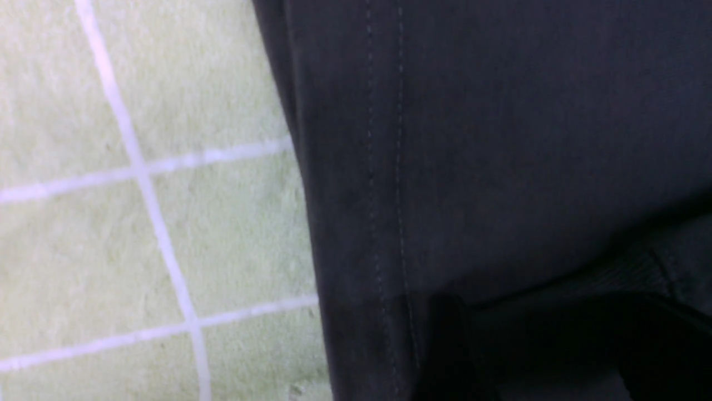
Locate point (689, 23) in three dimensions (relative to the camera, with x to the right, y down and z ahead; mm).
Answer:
(70, -39, 106)

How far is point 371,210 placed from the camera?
111 millimetres

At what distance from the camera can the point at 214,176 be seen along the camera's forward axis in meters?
0.109

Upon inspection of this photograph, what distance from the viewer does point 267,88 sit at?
103mm

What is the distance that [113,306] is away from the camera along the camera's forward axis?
0.385 feet

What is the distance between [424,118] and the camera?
10.6 cm

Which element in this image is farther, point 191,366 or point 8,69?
point 191,366

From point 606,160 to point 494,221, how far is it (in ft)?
0.092

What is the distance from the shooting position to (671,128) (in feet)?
0.368

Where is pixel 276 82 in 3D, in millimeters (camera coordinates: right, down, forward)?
(-16, -25, 102)

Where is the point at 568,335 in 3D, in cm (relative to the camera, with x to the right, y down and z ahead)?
(5.0, 3.1, 12.1)

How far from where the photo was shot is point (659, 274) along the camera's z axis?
0.379 ft

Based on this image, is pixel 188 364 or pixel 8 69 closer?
pixel 8 69

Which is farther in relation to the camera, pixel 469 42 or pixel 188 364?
pixel 188 364

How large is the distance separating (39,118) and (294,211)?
0.054m

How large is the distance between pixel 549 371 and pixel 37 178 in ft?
0.405

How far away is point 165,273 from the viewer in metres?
0.116

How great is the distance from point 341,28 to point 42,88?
0.059 meters

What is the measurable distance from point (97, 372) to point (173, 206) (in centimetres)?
4.8

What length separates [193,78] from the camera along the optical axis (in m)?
0.101

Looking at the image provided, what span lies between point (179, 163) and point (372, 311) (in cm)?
5.5
